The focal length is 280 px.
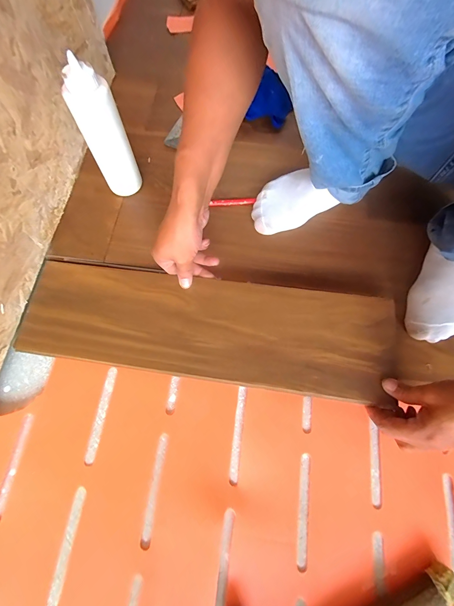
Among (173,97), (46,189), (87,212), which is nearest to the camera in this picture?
(46,189)

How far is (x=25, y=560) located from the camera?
0.358 meters

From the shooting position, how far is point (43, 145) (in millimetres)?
455

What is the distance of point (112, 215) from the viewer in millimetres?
520

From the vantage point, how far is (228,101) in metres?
0.349

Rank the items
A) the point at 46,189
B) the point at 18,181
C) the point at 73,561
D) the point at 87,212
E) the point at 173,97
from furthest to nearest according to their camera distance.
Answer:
the point at 173,97, the point at 87,212, the point at 46,189, the point at 18,181, the point at 73,561

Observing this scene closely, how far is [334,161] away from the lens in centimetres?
37.7

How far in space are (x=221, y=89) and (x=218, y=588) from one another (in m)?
0.611

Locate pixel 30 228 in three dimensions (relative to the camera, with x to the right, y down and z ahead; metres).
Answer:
(-0.312, -0.118, 0.450)

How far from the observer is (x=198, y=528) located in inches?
14.61

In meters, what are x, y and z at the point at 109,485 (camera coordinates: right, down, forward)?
(-0.162, 0.252, 0.391)

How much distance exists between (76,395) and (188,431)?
0.583ft

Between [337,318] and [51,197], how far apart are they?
1.682 ft

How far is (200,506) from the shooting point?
0.381 meters

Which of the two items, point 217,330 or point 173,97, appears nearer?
point 217,330

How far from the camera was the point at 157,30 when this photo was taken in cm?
69.4

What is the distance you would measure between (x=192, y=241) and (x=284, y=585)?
45.8cm

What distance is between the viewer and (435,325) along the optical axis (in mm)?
438

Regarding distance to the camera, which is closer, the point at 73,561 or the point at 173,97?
the point at 73,561

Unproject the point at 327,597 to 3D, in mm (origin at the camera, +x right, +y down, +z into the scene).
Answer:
(124, 364, 350)

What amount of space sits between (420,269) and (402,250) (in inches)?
1.89

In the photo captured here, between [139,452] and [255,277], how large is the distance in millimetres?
325

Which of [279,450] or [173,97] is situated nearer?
[279,450]
